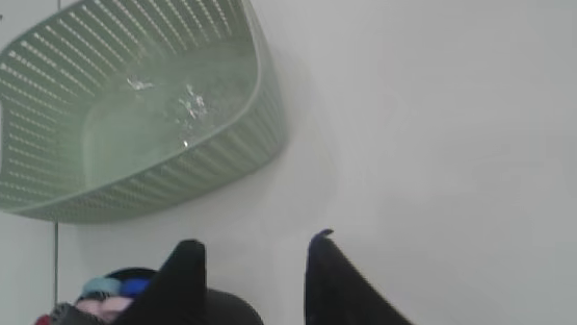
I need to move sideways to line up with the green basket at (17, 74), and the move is 185 mm to the left.
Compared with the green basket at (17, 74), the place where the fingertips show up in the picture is lower.
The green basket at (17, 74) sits 409 mm from the camera.
